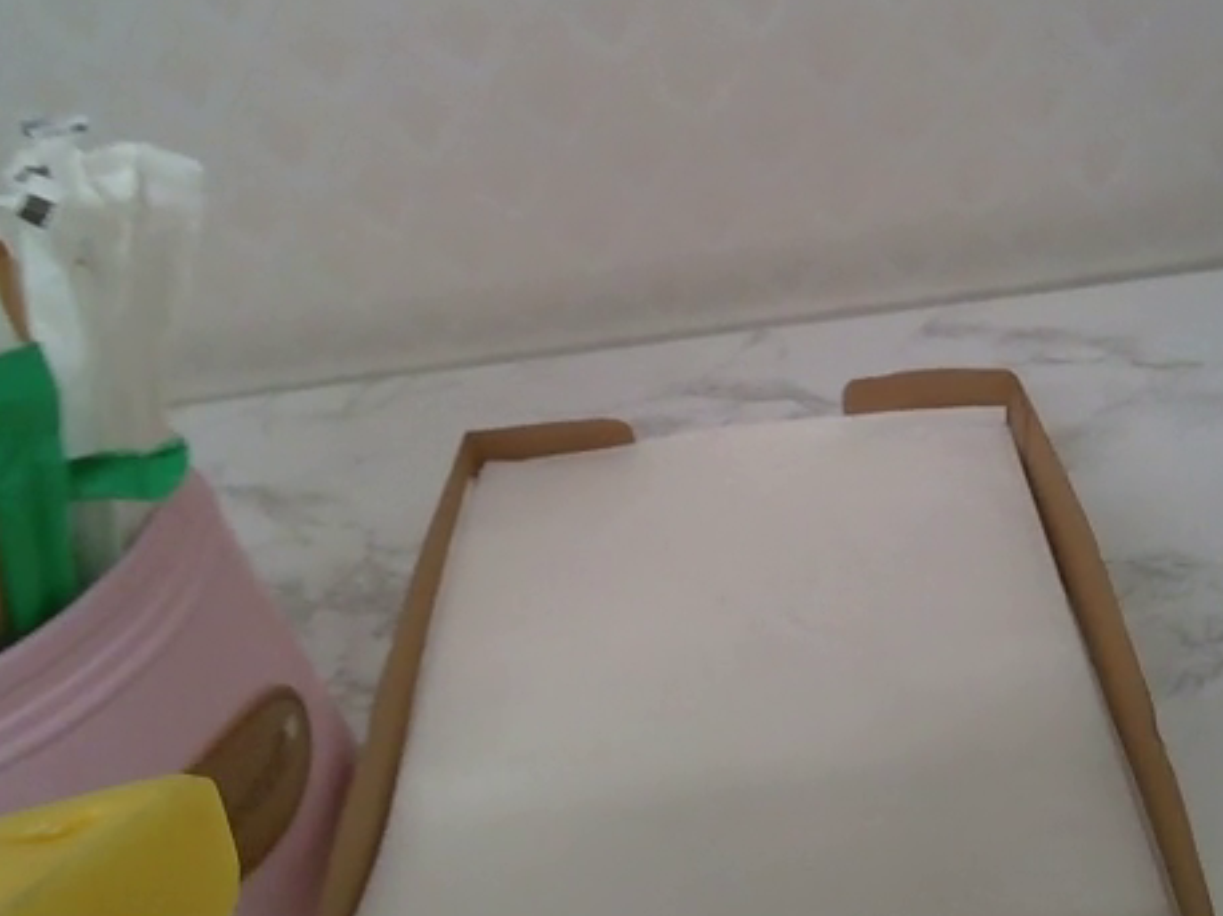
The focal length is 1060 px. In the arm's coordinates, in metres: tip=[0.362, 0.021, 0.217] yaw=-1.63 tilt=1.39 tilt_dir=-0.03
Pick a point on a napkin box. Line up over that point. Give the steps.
Napkin box: at (767, 690)
Where the gripper would land: below the image
Offset right in the image ≈ -0.016 m
Offset up in the image ≈ 0.144 m
Image right, in the arm's axes = (cos(yaw), sin(yaw)) = (cos(-1.63), sin(-1.63)) = (-0.059, -0.998)
Image up, in the arm's axes = (-sin(yaw), cos(yaw)) = (0.998, -0.059)
Move = offset right × image right + offset up × image up = -0.016 × (-0.059, -0.998) + 0.144 × (0.998, -0.059) = (0.145, 0.007) m
New position = tip + move = (0.362, 0.021) + (0.145, 0.007) = (0.507, 0.028) m
Length of the move = √(0.145² + 0.007²) = 0.145 m
Lined up to begin with (within 0.02 m)? 0.145 ≥ 0.02, so no
